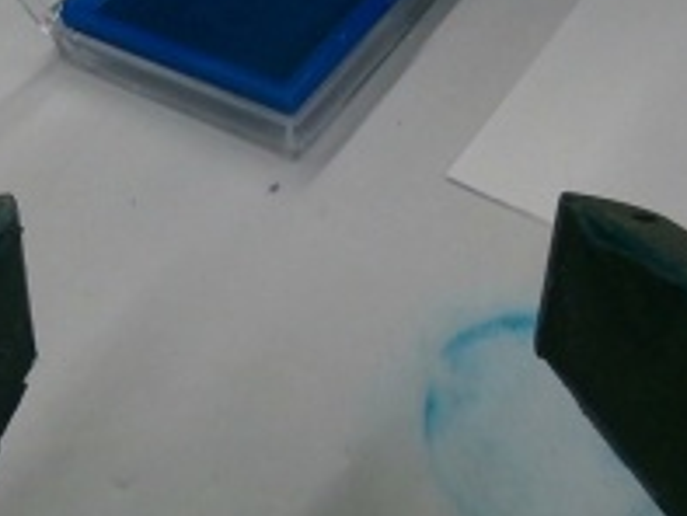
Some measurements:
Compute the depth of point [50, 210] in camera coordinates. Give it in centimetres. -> 18.9 centimetres
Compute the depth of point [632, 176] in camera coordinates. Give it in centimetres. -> 18.6 centimetres
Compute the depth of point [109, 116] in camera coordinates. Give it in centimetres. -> 20.8 centimetres
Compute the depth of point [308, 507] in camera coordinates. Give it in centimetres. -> 14.2 centimetres
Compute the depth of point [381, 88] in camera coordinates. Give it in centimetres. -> 20.8 centimetres
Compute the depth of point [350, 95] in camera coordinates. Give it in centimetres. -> 20.3 centimetres
